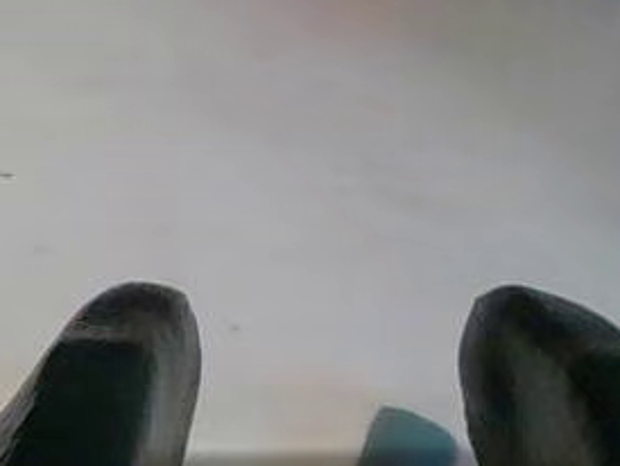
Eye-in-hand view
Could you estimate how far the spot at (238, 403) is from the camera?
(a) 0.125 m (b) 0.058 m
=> a
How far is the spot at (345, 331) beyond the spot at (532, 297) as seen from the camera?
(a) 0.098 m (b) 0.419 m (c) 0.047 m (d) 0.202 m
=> c
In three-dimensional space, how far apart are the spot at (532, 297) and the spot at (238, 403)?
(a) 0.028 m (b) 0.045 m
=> b
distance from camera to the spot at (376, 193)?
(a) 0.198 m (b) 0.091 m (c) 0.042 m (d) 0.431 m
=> a
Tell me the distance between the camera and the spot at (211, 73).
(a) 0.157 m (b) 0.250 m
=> b
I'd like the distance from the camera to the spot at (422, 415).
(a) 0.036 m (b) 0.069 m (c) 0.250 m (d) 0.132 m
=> d
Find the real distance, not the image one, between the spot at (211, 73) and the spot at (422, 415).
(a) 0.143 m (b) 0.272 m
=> a
